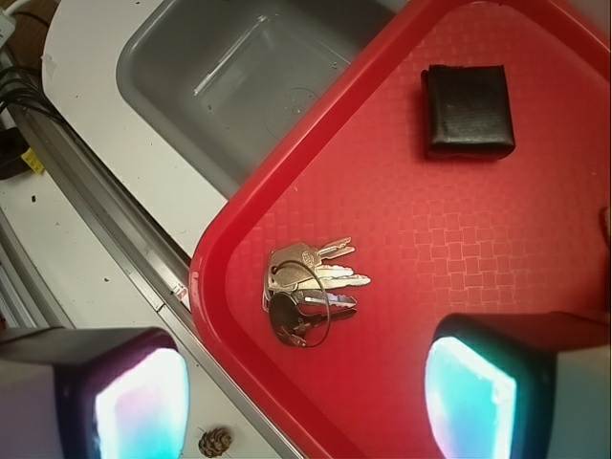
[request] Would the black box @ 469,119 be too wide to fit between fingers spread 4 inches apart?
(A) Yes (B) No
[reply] B
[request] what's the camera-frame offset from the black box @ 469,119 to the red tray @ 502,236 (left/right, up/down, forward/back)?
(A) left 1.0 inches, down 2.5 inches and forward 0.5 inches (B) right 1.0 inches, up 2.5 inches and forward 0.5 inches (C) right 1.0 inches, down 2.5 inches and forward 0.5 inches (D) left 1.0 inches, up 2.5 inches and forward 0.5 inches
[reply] C
